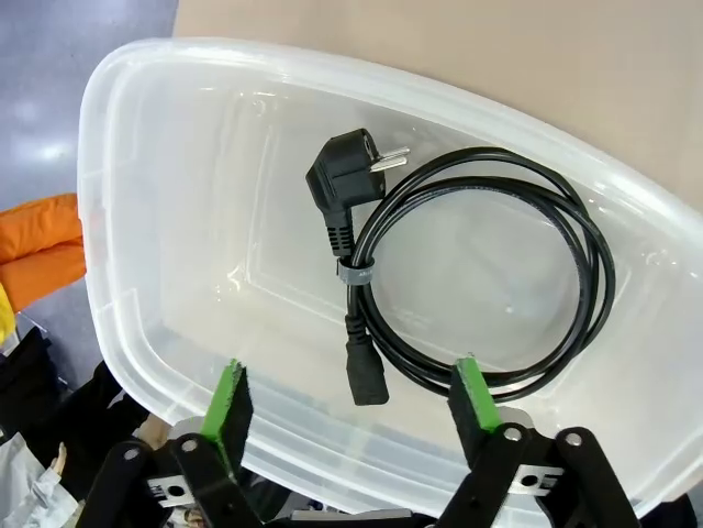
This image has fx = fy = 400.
[INFO] farther from viewpoint the point at (615, 174) vs the point at (557, 332): the point at (557, 332)
[INFO] additional distance the point at (313, 439) beyond the point at (155, 157): 5 cm
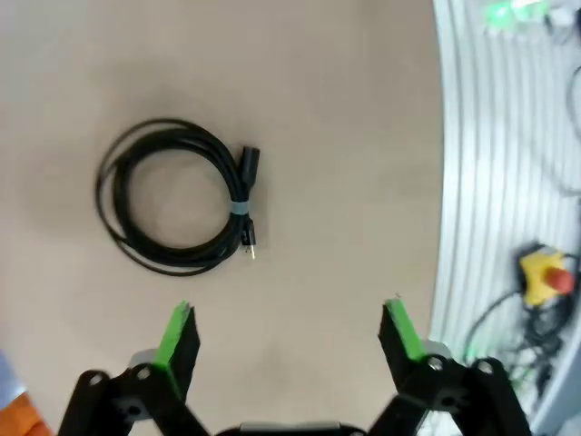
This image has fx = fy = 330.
[INFO] farther from viewpoint the coil at (173, 194) vs the point at (19, 341): the point at (19, 341)
[INFO] additional distance the ribbed metal platform at (481, 182) beyond the point at (437, 151): 16 cm
